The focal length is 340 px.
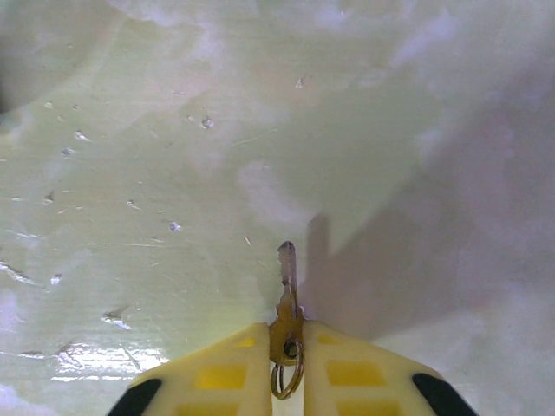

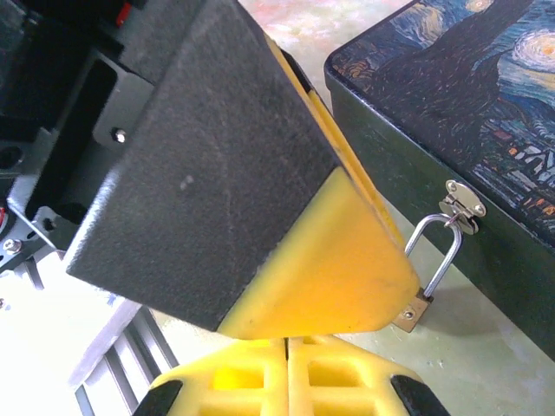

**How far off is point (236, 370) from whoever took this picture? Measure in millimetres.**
71 millimetres.

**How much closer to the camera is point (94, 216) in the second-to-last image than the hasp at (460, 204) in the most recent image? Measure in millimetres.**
65 millimetres.

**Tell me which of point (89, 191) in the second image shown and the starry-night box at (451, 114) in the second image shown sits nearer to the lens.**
Point (89, 191) in the second image shown.

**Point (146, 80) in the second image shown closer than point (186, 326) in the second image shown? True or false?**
True.

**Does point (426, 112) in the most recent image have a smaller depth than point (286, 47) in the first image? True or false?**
False.

